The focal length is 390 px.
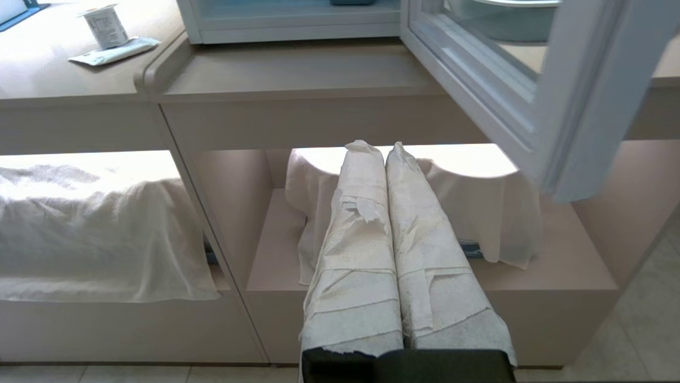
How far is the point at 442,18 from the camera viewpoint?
1.607ft

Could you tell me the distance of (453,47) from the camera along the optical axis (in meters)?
0.434

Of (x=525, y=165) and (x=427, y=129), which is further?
(x=427, y=129)

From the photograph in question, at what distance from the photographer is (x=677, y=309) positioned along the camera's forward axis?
119.9 cm

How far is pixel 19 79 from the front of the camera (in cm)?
60.7

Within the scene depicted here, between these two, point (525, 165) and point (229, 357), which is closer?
point (525, 165)

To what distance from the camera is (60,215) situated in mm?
890

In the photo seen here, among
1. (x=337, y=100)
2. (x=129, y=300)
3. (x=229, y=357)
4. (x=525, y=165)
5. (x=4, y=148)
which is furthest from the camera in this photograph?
(x=229, y=357)

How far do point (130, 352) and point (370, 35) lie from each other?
3.498 ft

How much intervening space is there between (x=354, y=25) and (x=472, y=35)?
0.725 ft

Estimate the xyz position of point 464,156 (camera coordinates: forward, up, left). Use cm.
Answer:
(77.0, 7.1, -24.8)

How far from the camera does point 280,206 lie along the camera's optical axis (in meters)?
1.054

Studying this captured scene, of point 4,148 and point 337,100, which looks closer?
point 337,100

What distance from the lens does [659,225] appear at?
696 millimetres

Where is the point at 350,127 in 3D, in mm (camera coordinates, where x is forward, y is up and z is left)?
(561, 93, -15)

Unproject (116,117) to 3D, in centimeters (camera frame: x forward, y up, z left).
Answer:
(57.6, 10.9, 33.0)

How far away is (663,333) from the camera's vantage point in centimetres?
115.6

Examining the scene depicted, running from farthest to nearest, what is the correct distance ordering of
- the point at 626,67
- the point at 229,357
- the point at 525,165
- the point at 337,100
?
the point at 229,357
the point at 337,100
the point at 525,165
the point at 626,67

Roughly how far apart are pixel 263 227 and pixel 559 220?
749 mm

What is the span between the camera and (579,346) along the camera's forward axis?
996 mm

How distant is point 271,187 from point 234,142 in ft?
1.633

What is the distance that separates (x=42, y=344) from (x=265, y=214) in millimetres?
732

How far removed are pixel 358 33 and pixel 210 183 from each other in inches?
14.33
